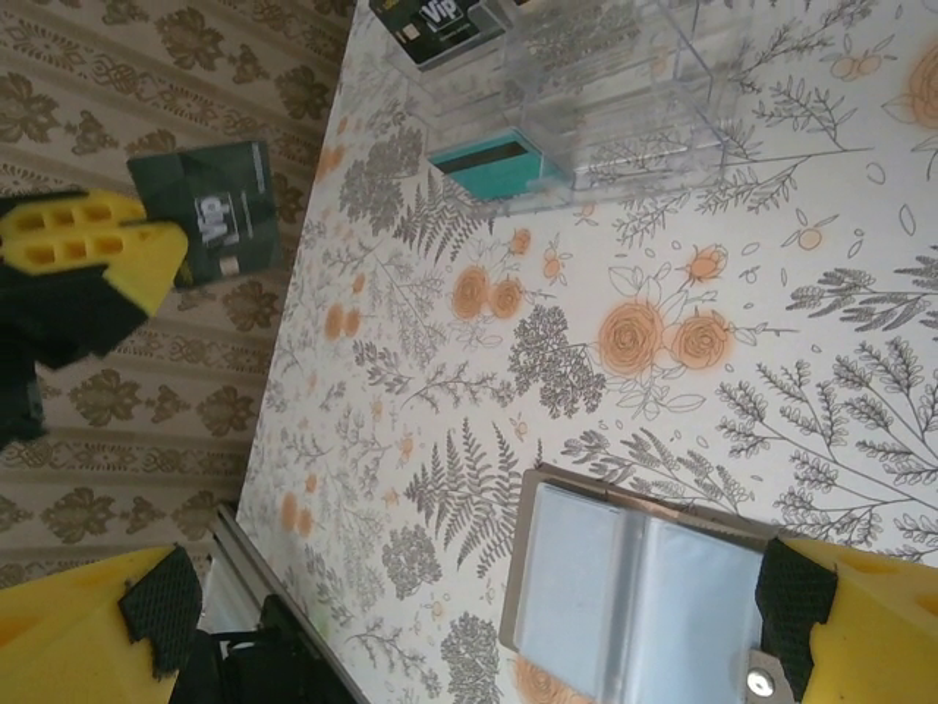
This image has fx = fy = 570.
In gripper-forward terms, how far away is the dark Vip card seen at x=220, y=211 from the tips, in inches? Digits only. 7.8
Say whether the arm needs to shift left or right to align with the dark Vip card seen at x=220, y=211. left
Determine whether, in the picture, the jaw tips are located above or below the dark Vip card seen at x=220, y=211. below
